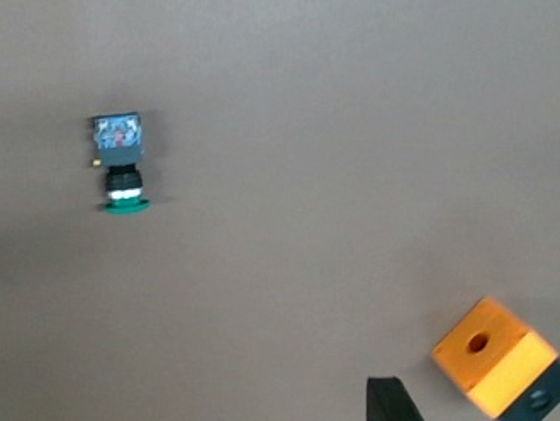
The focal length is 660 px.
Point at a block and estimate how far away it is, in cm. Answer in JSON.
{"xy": [506, 369], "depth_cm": 51.6}
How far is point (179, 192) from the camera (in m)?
0.547
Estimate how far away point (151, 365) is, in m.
0.570
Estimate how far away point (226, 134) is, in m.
0.542
